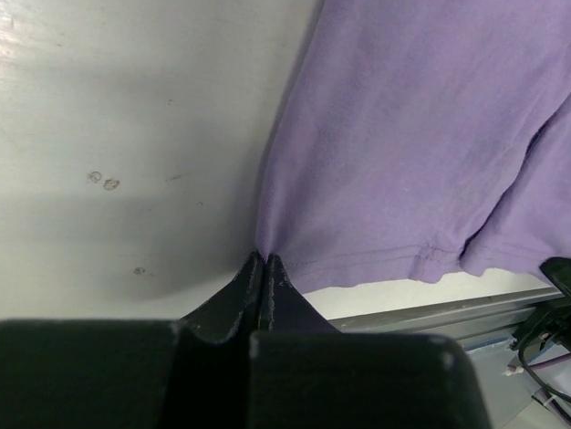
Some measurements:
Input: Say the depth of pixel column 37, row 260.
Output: The camera is 11.9 centimetres from pixel column 37, row 260.
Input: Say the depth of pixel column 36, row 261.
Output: The camera is 11.9 centimetres from pixel column 36, row 261.
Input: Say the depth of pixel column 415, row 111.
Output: The camera is 14.1 centimetres from pixel column 415, row 111.
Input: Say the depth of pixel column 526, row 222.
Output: The camera is 22.2 centimetres from pixel column 526, row 222.
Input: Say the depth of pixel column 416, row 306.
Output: The camera is 25.9 centimetres from pixel column 416, row 306.
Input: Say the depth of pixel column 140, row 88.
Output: The camera is 10.2 centimetres from pixel column 140, row 88.
